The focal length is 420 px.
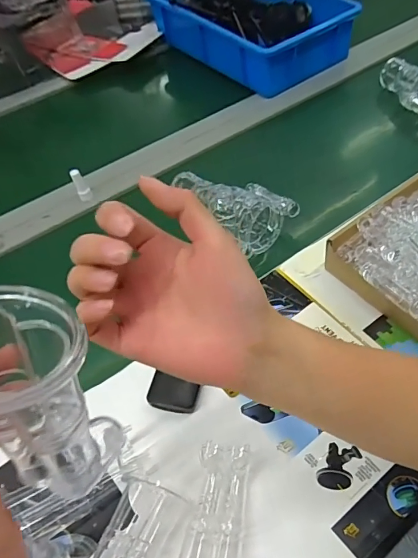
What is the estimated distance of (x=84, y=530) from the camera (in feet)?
1.331

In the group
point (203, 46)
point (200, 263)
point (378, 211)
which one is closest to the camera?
point (200, 263)

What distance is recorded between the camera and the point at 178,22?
3.340ft

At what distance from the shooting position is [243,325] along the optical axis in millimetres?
240

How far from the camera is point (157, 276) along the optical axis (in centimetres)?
26.0

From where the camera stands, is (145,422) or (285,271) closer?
(145,422)

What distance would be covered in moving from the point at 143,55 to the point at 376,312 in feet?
2.814

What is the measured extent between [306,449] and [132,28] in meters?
1.146

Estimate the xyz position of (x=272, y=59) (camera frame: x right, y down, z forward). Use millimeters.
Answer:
(131, -406, 868)

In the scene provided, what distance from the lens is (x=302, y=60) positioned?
0.900 m

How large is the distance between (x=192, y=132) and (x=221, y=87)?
34.2 centimetres

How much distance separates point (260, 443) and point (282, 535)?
0.315 feet

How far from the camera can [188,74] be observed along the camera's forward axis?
3.784 ft

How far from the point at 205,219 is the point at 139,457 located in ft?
1.018

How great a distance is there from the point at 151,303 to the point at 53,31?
3.331ft

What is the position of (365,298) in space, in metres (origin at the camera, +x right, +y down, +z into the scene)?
(0.215, 0.029, 0.544)

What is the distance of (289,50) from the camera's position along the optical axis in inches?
34.38

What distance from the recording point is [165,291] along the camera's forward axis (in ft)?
0.846

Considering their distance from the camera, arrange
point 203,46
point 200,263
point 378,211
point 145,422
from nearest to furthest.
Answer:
point 200,263, point 145,422, point 378,211, point 203,46

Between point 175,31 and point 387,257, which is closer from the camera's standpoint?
point 387,257

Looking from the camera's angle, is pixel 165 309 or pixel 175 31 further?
pixel 175 31

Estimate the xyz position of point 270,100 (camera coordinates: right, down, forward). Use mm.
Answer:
(136, -352, 916)

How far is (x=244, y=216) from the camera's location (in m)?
0.609
